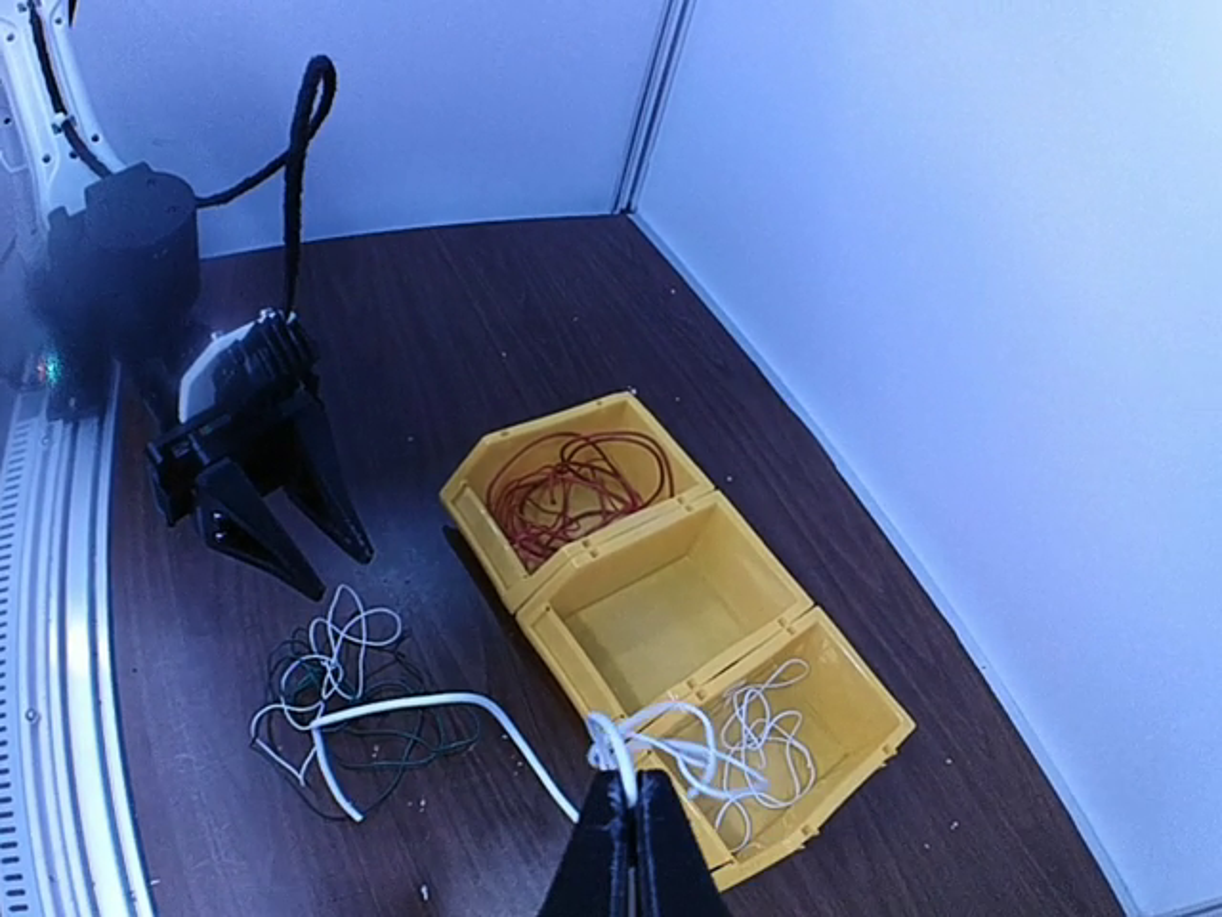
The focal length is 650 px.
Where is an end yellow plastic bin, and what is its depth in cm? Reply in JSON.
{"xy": [617, 411], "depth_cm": 55.1}
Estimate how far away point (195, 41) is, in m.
0.514
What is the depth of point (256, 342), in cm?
21.7
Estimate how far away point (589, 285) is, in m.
0.795
